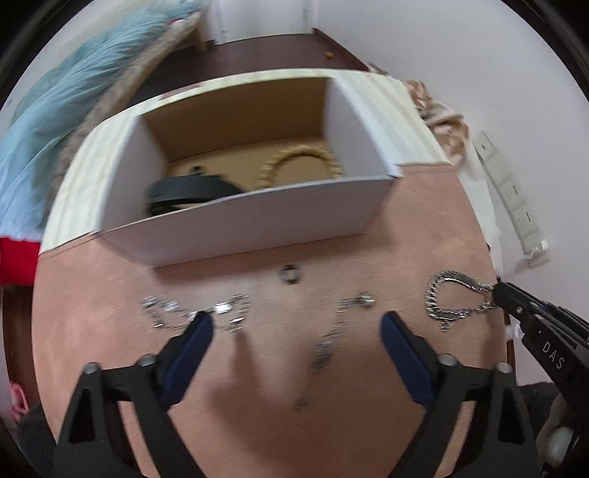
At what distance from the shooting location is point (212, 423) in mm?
119

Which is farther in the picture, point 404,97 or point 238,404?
point 404,97

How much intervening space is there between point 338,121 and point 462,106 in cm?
75.2

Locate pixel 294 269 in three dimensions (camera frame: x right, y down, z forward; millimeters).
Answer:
(-1, 14, 161)

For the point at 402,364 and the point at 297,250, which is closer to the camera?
the point at 402,364

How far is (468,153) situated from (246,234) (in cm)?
74.7

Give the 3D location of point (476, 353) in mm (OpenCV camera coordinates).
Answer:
(157, 91, 133)

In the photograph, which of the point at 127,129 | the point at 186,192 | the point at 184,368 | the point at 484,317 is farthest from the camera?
the point at 127,129

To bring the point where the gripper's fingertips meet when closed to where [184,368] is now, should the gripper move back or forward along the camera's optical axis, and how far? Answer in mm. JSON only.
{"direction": "back", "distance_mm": 61}

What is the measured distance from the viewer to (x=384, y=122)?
22.7cm

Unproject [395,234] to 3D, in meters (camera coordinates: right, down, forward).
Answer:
(0.082, -0.013, 0.173)

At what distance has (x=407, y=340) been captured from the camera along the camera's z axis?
8.3 centimetres

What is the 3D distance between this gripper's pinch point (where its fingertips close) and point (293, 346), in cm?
3.2

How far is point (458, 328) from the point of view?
0.14 meters

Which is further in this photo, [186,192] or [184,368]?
[186,192]

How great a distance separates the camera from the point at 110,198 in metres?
0.11

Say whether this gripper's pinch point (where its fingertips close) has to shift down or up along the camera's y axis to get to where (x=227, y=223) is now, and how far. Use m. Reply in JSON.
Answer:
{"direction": "up", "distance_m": 0.049}

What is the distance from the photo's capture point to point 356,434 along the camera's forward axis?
117 mm

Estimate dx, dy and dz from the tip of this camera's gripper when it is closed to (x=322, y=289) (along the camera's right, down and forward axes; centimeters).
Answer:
(1.9, -0.6, 2.6)

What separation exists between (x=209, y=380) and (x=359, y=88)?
1.258ft

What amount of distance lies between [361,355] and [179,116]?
241mm

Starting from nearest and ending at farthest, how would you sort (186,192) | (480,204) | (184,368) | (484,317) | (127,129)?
1. (184,368)
2. (186,192)
3. (484,317)
4. (127,129)
5. (480,204)

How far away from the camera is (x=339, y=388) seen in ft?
0.43

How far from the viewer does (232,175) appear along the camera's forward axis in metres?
0.19

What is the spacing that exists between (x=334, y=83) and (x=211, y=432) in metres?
0.28

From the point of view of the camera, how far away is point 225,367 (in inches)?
5.34

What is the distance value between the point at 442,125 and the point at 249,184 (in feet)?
2.22
